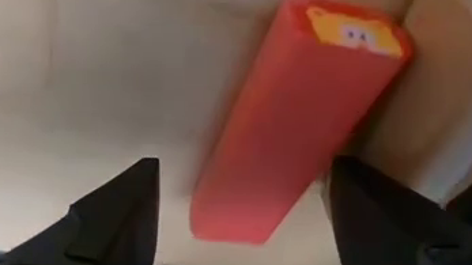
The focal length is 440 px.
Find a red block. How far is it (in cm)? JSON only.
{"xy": [335, 53], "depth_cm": 7.8}
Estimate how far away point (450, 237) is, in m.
0.065
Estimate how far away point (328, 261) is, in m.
0.170
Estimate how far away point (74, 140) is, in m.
0.117
